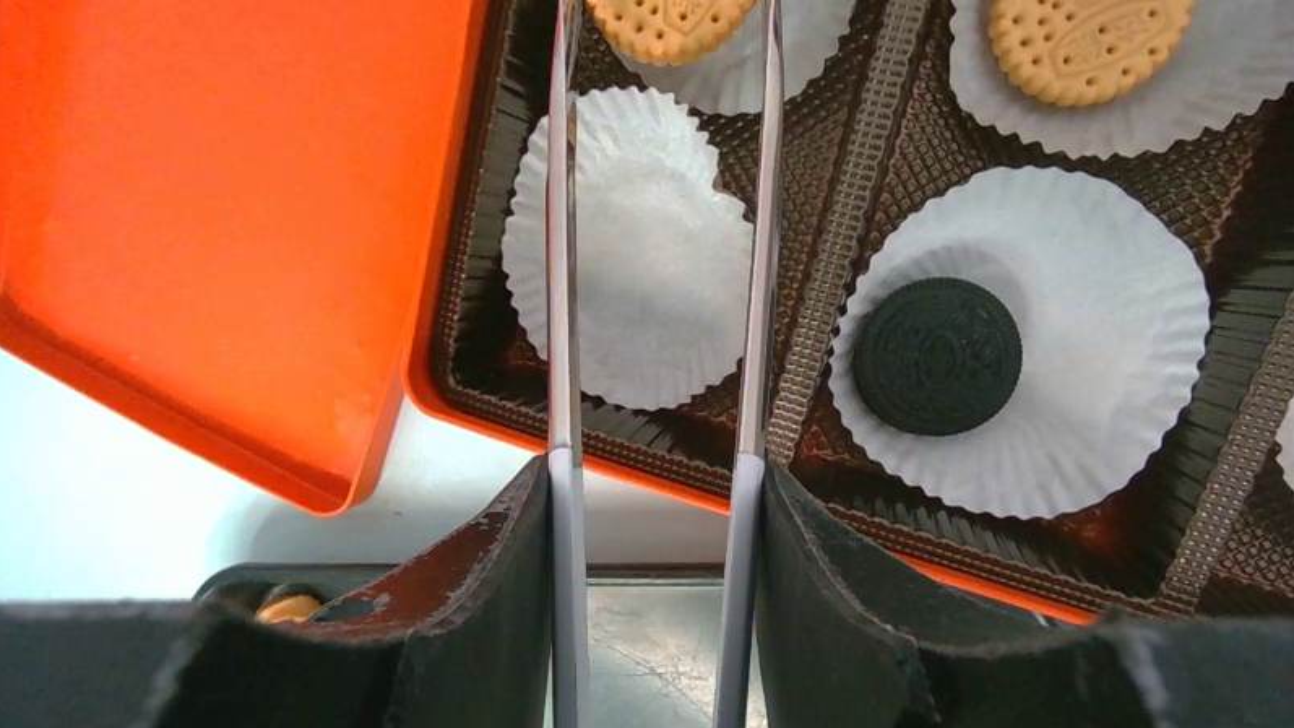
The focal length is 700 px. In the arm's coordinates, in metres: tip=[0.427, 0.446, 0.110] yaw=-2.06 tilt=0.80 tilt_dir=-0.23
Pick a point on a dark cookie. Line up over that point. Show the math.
Dark cookie: pixel (939, 342)
Where the gripper would land: (718, 415)
Offset right in the picture ≈ 0.063 m
Offset up in the picture ≈ 0.024 m
Picture right, in the arm's axes = (cos(yaw), sin(yaw)) = (cos(-2.06), sin(-2.06)) = (-0.470, -0.883)
Picture up, in the arm's axes = (-sin(yaw), cos(yaw)) = (0.883, -0.470)
Move = offset right × picture right + offset up × picture up = 0.063 × (-0.470, -0.883) + 0.024 × (0.883, -0.470) = (-0.008, -0.067) m
New position = tip + move = (0.427, 0.446) + (-0.008, -0.067) = (0.419, 0.379) m
Distance to move = √((-0.008)² + (-0.067)²) = 0.067 m
Lined up before moving (within 0.02 m)? 0.067 ≥ 0.02, so no
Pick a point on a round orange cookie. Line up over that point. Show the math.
Round orange cookie: pixel (1082, 49)
Where the gripper would land: (718, 415)
Offset right in the picture ≈ 0.094 m
Offset up in the picture ≈ 0.100 m
Picture right, in the arm's axes = (cos(yaw), sin(yaw)) = (cos(-2.06), sin(-2.06)) = (-0.470, -0.883)
Picture up, in the arm's axes = (-sin(yaw), cos(yaw)) = (0.883, -0.470)
Move = offset right × picture right + offset up × picture up = 0.094 × (-0.470, -0.883) + 0.100 × (0.883, -0.470) = (0.044, -0.130) m
New position = tip + move = (0.427, 0.446) + (0.044, -0.130) = (0.471, 0.316) m
Distance to move = √(0.044² + (-0.130)²) = 0.137 m
Lined up before moving (within 0.02 m)? 0.137 ≥ 0.02, so no
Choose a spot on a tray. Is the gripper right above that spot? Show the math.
Tray: pixel (1148, 553)
Where the gripper would land: (718, 415)
Offset right in the picture ≈ 0.116 m
Offset up in the picture ≈ -0.029 m
Picture right, in the arm's axes = (cos(yaw), sin(yaw)) = (cos(-2.06), sin(-2.06)) = (-0.470, -0.883)
Picture up, in the arm's axes = (-sin(yaw), cos(yaw)) = (0.883, -0.470)
Move = offset right × picture right + offset up × picture up = 0.116 × (-0.470, -0.883) + (-0.029) × (0.883, -0.470) = (-0.080, -0.089) m
New position = tip + move = (0.427, 0.446) + (-0.080, -0.089) = (0.347, 0.357) m
Distance to move = √((-0.080)² + (-0.089)²) = 0.120 m
Lined up (within 0.02 m)? 0.120 ≥ 0.02, so no
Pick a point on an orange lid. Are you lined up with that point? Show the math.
Orange lid: pixel (221, 137)
Where the gripper would land: (718, 415)
Offset right in the picture ≈ -0.195 m
Offset up in the picture ≈ 0.097 m
Picture right, in the arm's axes = (cos(yaw), sin(yaw)) = (cos(-2.06), sin(-2.06)) = (-0.470, -0.883)
Picture up, in the arm's axes = (-sin(yaw), cos(yaw)) = (0.883, -0.470)
Move = offset right × picture right + offset up × picture up = -0.195 × (-0.470, -0.883) + 0.097 × (0.883, -0.470) = (0.177, 0.127) m
New position = tip + move = (0.427, 0.446) + (0.177, 0.127) = (0.604, 0.573) m
Distance to move = √(0.177² + 0.127²) = 0.218 m
Lined up (within 0.02 m)? 0.218 ≥ 0.02, so no
